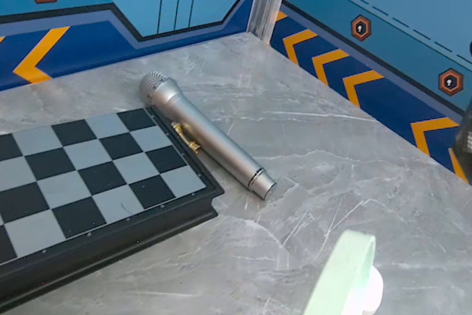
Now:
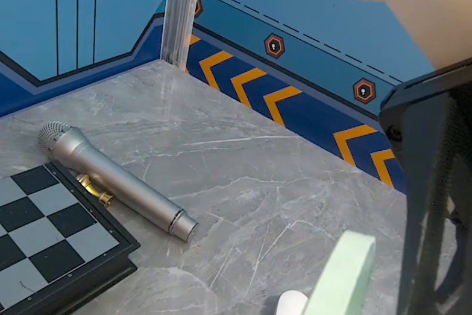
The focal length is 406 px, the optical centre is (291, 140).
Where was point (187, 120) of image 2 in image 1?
[269, 90]
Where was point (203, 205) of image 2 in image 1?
[280, 169]
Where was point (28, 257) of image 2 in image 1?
[128, 184]
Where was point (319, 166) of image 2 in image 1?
[394, 151]
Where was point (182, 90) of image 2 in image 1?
[266, 62]
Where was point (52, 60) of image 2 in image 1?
[155, 19]
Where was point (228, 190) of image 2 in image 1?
[304, 160]
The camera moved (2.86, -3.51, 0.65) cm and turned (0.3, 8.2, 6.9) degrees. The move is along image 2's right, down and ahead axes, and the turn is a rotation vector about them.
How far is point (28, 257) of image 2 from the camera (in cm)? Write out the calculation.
In image 1: (128, 184)
Lens distortion: small, but non-square pixels can throw off triangulation
Depth ≈ 37.9 cm
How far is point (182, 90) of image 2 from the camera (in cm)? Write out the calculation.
In image 1: (266, 62)
Lens distortion: small, but non-square pixels can throw off triangulation
Depth ≈ 76.5 cm
